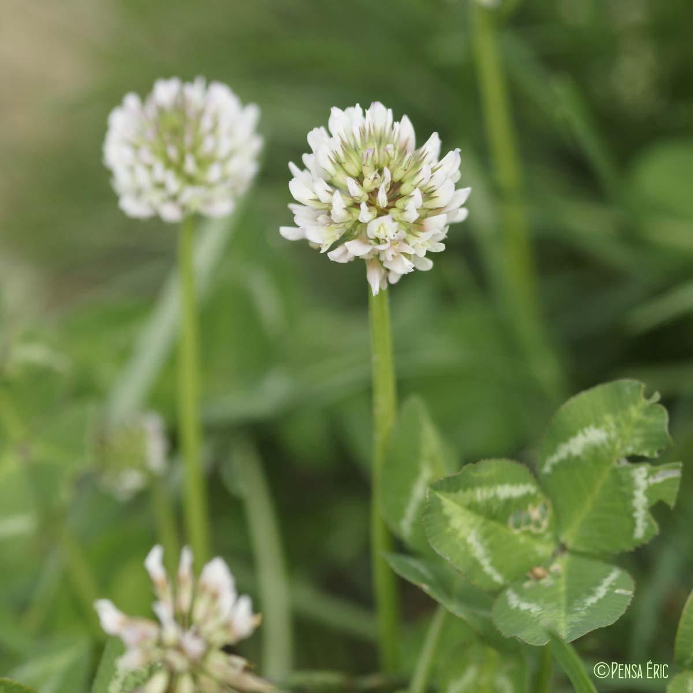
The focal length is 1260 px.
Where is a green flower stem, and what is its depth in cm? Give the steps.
Position in the image: (380, 447)
Edge pixels: (380, 292), (385, 669)
Size in the image = √((385 - 380)² + (669 - 292)²) = 377 px
Actual size ≈ 4.6 cm
Depth = focal length · actual size / size in the image = 1260 · 4.6 / 377 = 15.4 cm
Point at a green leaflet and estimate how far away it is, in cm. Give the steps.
Position in the image: (606, 467)
Edge pixels: (599, 553), (614, 381)
Size in the image = √((614 - 599)² + (553 - 381)²) = 173 px
Actual size ≈ 2.0 cm
Depth = focal length · actual size / size in the image = 1260 · 2.0 / 173 = 14.6 cm
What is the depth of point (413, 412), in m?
0.15
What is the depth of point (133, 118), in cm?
16.4
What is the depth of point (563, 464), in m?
0.15
